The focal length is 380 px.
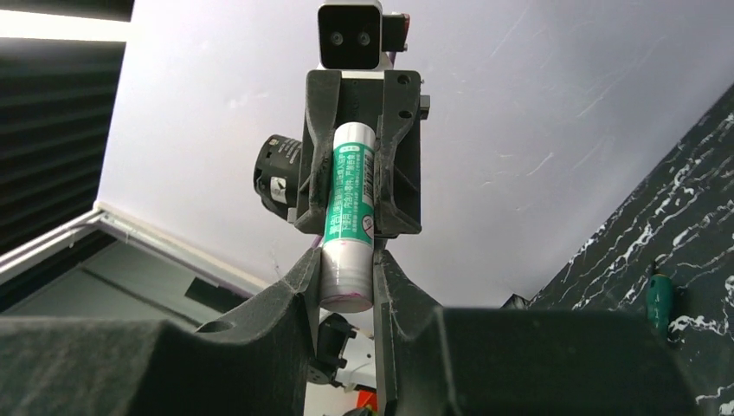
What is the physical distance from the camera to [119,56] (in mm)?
2600

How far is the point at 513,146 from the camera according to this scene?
0.69 m

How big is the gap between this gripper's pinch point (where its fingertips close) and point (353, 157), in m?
0.04

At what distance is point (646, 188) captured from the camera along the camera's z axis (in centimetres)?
61.9

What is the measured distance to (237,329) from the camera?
2.74 inches

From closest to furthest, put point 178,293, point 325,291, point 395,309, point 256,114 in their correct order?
point 395,309 → point 325,291 → point 256,114 → point 178,293

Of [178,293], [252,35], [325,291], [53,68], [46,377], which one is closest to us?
[46,377]

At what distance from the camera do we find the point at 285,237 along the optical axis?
0.84 meters

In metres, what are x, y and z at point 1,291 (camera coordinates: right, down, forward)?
(-2.681, 0.583, 2.722)

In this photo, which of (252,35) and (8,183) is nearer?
(252,35)

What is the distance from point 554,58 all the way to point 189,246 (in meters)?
0.85

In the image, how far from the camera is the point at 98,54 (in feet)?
7.96

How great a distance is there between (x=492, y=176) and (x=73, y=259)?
3.74m

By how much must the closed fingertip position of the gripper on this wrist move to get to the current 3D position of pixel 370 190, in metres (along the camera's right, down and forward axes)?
(0.009, -0.026, 0.006)

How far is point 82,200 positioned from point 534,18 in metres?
3.45

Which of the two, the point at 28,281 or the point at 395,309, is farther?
the point at 28,281

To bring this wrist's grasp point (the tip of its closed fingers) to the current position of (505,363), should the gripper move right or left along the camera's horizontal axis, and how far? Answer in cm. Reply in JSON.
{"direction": "right", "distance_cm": 1.9}

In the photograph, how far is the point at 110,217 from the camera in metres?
0.85

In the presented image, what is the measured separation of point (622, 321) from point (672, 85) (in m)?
0.78

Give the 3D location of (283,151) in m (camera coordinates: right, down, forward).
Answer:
(-0.070, -0.050, 0.313)

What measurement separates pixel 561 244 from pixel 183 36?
83.2cm

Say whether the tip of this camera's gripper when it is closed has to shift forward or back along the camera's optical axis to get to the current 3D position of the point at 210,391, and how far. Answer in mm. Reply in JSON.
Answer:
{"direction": "back", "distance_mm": 102}

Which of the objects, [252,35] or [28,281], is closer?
[252,35]

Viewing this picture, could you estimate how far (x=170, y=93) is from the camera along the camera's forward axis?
740mm

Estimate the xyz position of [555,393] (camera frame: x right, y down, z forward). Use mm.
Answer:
(15, 15, 30)

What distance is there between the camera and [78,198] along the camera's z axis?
9.470ft

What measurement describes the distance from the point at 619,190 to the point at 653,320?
0.29 meters
